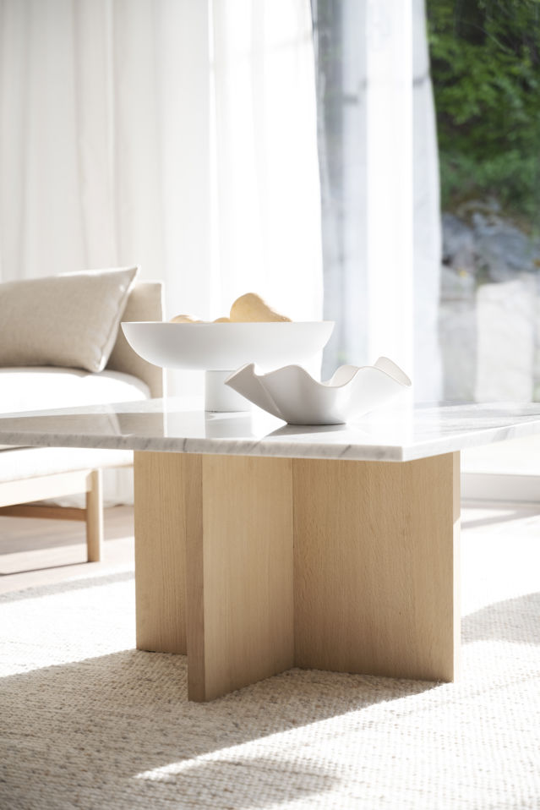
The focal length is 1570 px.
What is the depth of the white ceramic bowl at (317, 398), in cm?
232.6
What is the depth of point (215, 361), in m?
2.586
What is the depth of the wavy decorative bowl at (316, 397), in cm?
232.6
